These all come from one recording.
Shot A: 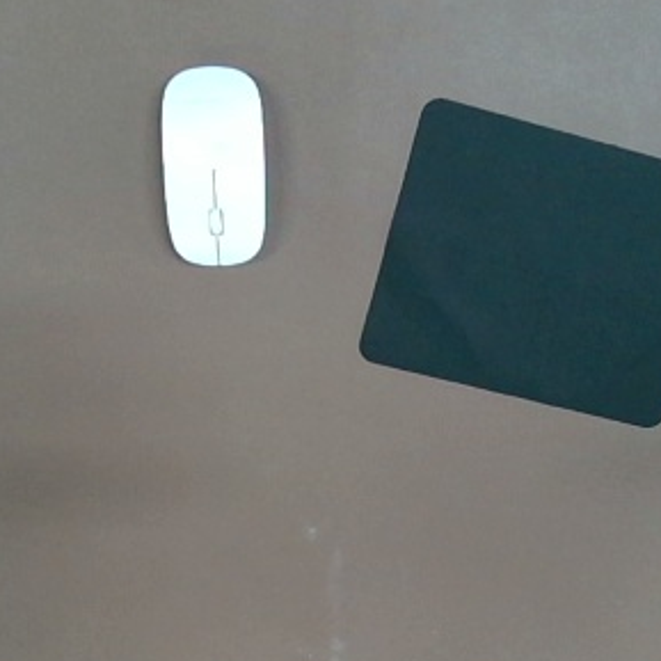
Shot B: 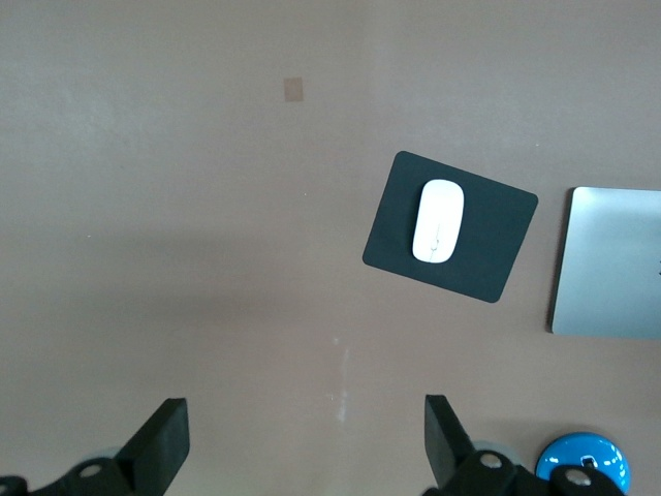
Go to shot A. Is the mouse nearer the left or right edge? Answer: left
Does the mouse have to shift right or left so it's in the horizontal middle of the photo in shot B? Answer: left
